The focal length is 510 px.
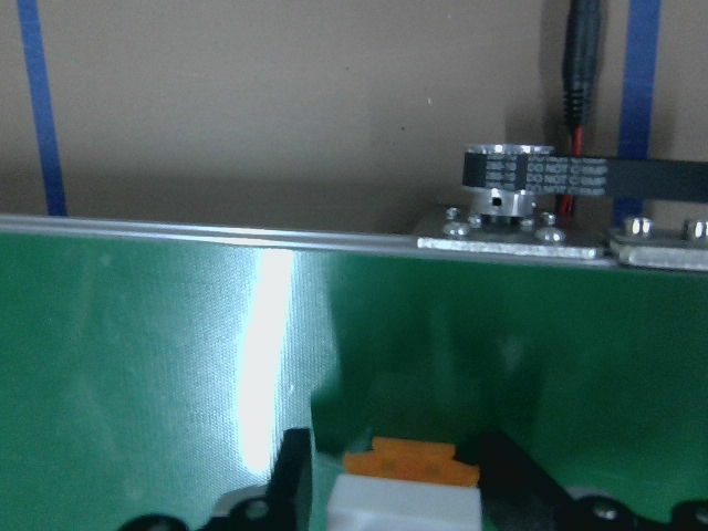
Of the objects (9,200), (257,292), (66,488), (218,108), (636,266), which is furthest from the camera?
(9,200)

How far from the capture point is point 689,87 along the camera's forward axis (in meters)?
0.176

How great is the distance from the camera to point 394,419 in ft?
0.493

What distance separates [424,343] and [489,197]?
0.049 meters

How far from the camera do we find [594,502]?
11.0cm

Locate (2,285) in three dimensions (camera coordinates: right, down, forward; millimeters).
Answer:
(-115, 7, 165)

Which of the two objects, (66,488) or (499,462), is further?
(66,488)

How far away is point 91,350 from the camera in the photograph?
165mm

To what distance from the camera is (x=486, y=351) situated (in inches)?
5.52

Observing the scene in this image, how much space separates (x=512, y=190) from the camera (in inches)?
6.01

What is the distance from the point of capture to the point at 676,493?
14.2 cm

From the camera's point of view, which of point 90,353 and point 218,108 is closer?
point 90,353

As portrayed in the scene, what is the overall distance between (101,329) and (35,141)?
0.123 m

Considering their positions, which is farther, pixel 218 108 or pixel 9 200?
pixel 9 200

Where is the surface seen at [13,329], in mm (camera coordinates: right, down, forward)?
(-114, 21, 168)

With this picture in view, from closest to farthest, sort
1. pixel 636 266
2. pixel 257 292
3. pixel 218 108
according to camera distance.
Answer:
pixel 636 266 → pixel 257 292 → pixel 218 108

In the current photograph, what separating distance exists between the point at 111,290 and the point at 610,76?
18.2 centimetres

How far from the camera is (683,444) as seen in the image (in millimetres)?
138

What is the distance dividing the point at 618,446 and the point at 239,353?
0.111m

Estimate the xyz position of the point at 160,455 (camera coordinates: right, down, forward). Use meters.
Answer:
(-0.066, 0.063, 0.170)

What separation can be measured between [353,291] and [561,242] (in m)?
0.057

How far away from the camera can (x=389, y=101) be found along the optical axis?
19.7 cm

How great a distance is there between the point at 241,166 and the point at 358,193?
51mm
